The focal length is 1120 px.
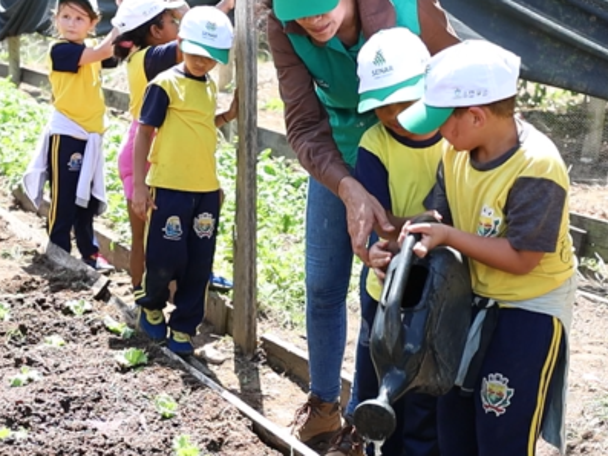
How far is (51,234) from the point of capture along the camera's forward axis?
6353 mm

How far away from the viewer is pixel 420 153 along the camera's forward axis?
3.20 m

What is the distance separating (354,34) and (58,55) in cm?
319

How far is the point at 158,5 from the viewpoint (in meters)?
5.16

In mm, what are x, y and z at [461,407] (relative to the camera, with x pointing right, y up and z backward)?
(435, -496, -3073)

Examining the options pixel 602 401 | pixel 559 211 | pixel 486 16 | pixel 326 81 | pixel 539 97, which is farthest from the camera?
pixel 539 97

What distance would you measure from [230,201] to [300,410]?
341cm

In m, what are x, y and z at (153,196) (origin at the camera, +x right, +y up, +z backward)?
(-0.66, 0.14, -4.89)

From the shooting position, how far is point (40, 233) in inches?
286

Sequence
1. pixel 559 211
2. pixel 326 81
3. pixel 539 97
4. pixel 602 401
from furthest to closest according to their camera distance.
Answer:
pixel 539 97 → pixel 602 401 → pixel 326 81 → pixel 559 211

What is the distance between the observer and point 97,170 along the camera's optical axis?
630 centimetres

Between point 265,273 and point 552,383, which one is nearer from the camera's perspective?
point 552,383

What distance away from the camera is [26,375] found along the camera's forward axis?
467cm

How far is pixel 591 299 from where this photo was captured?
222 inches

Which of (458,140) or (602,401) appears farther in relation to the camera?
(602,401)

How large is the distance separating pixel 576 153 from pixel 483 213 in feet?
18.3

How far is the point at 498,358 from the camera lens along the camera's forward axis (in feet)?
9.64

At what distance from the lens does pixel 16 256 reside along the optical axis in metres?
6.57

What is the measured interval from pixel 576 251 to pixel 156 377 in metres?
2.52

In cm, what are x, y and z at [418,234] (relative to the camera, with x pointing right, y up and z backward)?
(29, -2, -284)

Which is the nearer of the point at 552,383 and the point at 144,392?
the point at 552,383

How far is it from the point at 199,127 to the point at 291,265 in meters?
1.33

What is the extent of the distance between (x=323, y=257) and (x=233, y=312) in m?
1.42
